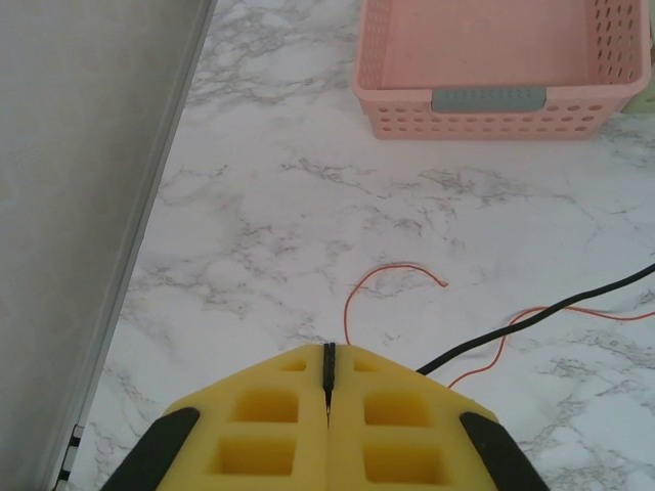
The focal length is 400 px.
How far back from the lens is the spot at pixel (424, 465)?
A. 6.1 cm B. 1.7 cm C. 0.9 cm D. 3.2 cm
Answer:
A
Using depth, how far is the spot at pixel (441, 187) from the spot at pixel (334, 176)?
A. 6.9 cm B. 10.4 cm
Answer:
B
Report the depth value at the spot at pixel (199, 43).
A. 51.8 cm B. 186.2 cm C. 98.2 cm
Answer:
A
I'd like to know which is nearer the camera: the spot at pixel (334, 176) or the spot at pixel (177, 80).
A. the spot at pixel (177, 80) B. the spot at pixel (334, 176)
Answer:
B
Give me the depth of the spot at pixel (365, 247).
A. 36.6 cm B. 18.9 cm C. 9.7 cm
Answer:
A
From this vantage point, how far off is the spot at pixel (416, 161)?
A. 38.1 cm B. 17.3 cm
Answer:
A
Checking: how far is the spot at pixel (441, 187) from my camera right now?
A. 36.7 cm B. 20.4 cm
Answer:
A
Taking depth into account, what's the distance between the spot at pixel (424, 465) and the spot at pixel (199, 43)?
A. 157.1 cm B. 57.5 cm C. 95.0 cm
Answer:
B
